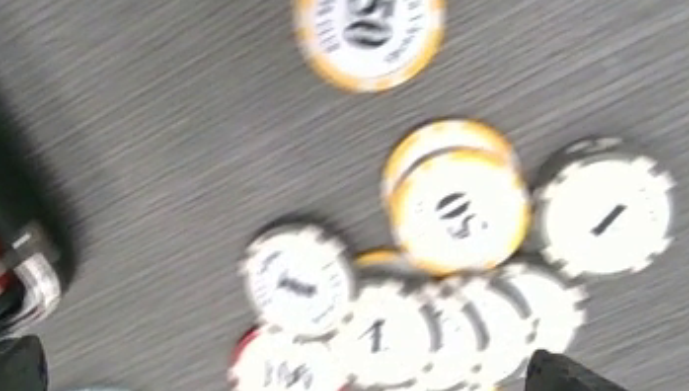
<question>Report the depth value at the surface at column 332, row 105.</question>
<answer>Close to 25.6 centimetres.</answer>
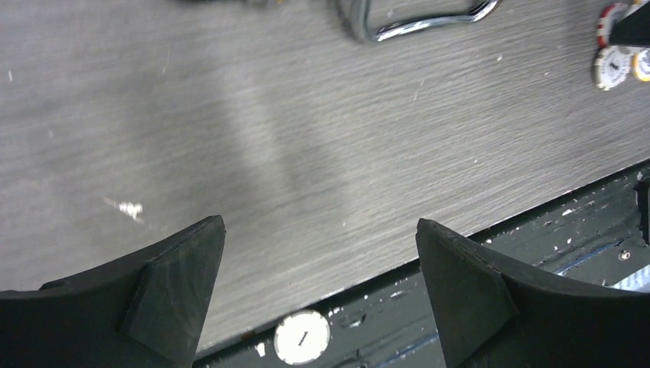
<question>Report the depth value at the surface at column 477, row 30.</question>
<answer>Close to 23.5 centimetres.</answer>
